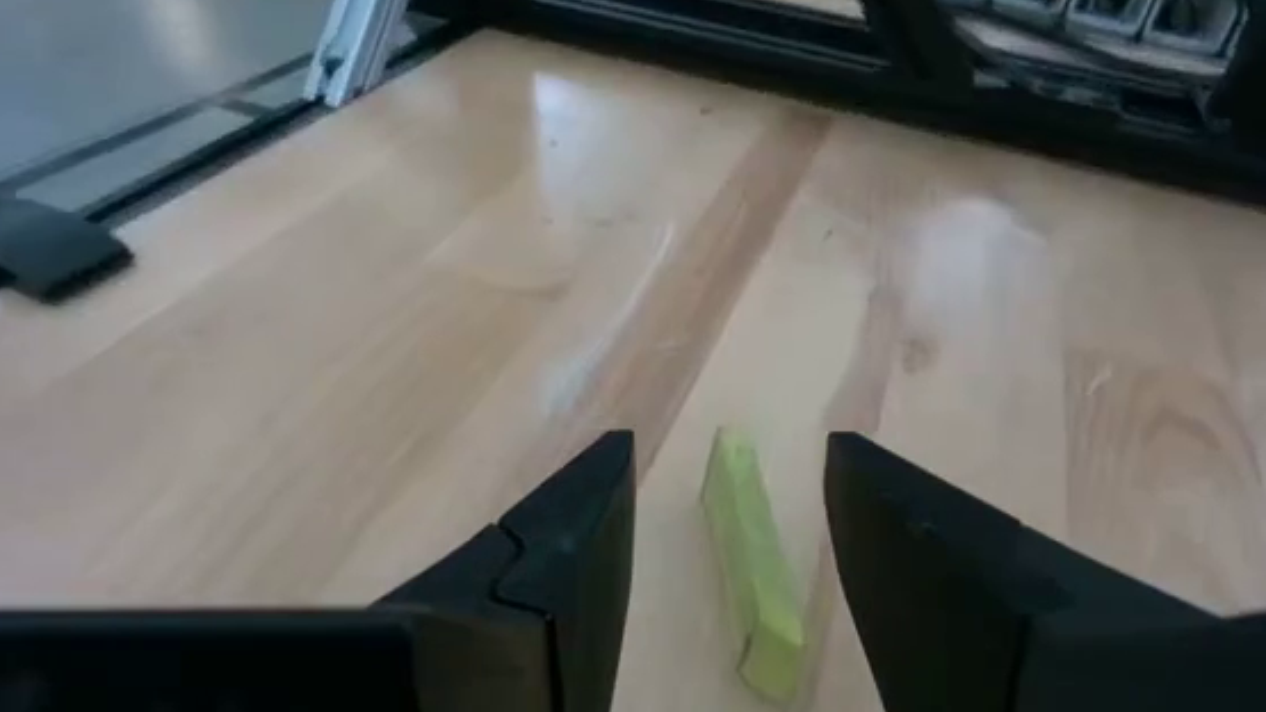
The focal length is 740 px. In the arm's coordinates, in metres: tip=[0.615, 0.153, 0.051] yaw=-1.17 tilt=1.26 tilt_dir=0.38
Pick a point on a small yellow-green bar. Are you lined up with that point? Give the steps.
Small yellow-green bar: pixel (751, 571)
Where the gripper would land if lowered straight down: (696, 637)
Offset right in the image ≈ 0.008 m
Offset up in the image ≈ 0.003 m
Image right, in the arm's axes = (cos(yaw), sin(yaw)) = (cos(-1.17), sin(-1.17)) = (0.390, -0.921)
Image up, in the arm's axes = (-sin(yaw), cos(yaw)) = (0.921, 0.390)
Move = offset right × image right + offset up × image up = 0.008 × (0.390, -0.921) + 0.003 × (0.921, 0.390) = (0.006, -0.006) m
Target = tip + move = (0.615, 0.153) + (0.006, -0.006) = (0.621, 0.147) m
Length of the move = √(0.006² + (-0.006)²) = 0.008 m
Lined up (within 0.02 m)? 0.008 < 0.02, so yes
